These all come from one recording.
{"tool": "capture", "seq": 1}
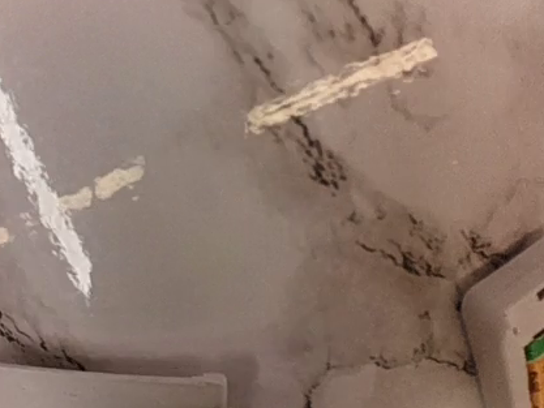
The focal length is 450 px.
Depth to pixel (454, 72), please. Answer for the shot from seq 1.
9.2 cm
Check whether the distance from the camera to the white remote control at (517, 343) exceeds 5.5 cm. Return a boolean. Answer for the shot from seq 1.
true
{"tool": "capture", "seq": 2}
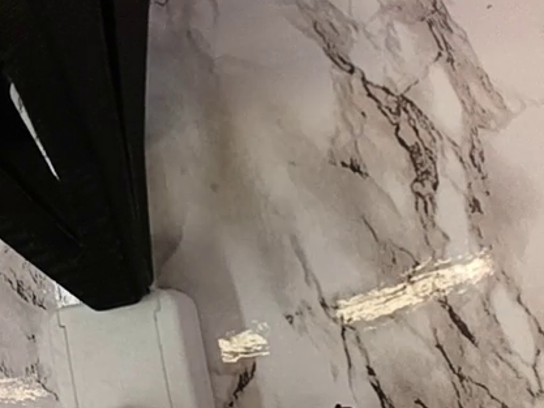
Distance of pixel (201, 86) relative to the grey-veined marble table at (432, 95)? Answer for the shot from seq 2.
6.9 cm
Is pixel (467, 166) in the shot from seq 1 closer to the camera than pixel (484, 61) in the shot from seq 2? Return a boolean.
true
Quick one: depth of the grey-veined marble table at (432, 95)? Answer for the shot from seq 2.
12.5 cm
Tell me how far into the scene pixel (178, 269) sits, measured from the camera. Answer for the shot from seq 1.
9.3 cm
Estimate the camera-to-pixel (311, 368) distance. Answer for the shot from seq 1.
10.4 cm
